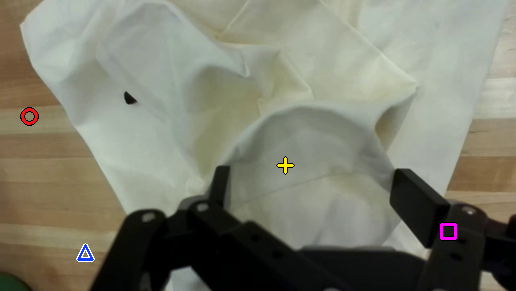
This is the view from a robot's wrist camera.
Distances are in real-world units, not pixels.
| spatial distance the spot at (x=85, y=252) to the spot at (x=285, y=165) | 11 inches |
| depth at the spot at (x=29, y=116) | 12 inches |
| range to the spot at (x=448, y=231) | 4 inches |
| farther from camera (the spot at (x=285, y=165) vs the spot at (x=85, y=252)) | The spot at (x=85, y=252) |
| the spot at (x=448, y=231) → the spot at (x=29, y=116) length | 14 inches |
